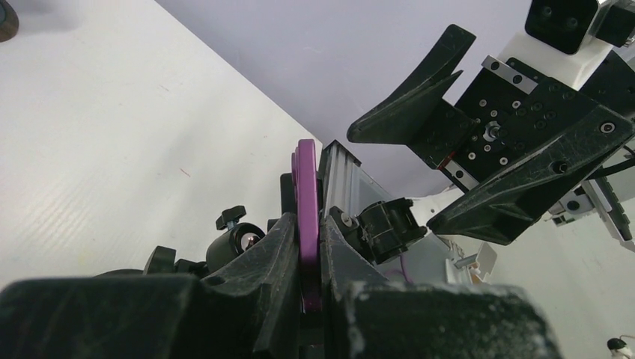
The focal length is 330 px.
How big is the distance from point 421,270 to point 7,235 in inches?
27.57

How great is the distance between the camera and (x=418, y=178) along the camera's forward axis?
2.696 ft

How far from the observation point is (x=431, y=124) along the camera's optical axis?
26.6 centimetres

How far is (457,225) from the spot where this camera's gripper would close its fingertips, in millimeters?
96

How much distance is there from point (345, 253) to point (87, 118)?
0.397 meters

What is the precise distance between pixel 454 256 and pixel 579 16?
2.710ft

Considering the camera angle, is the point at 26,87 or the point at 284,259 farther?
the point at 26,87

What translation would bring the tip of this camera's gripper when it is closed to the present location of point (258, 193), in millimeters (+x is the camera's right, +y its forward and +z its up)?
(-93, 354, 1)

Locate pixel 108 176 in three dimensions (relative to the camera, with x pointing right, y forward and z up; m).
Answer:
(-0.230, 0.348, 0.007)

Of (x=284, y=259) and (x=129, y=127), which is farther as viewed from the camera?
(x=129, y=127)

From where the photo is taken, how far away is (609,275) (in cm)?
96.6

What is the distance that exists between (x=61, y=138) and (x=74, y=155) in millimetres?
21

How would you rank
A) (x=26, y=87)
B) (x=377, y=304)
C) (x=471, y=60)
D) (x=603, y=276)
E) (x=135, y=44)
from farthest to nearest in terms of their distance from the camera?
1. (x=603, y=276)
2. (x=471, y=60)
3. (x=135, y=44)
4. (x=26, y=87)
5. (x=377, y=304)

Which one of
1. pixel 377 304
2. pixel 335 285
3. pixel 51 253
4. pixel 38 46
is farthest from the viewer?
pixel 38 46

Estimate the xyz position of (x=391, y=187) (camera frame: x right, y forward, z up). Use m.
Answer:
(0.181, 0.850, -0.011)

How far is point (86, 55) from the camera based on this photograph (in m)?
0.409

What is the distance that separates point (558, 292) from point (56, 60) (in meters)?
1.306

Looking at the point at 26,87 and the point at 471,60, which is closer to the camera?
the point at 26,87

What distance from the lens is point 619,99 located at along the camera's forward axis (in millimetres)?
238

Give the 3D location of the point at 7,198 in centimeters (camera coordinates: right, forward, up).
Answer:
(-27.0, 27.7, -1.3)

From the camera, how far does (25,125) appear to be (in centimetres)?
31.6

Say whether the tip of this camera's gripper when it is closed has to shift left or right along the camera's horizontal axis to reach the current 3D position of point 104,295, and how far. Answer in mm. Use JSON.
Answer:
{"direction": "left", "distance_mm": 17}

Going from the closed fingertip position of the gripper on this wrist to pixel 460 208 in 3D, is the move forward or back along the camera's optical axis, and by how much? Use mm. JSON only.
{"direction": "forward", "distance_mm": 36}

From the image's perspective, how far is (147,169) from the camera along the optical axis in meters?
0.386

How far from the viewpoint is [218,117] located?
528mm

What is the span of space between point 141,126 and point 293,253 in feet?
1.285

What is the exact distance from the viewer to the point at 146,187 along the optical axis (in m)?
0.373
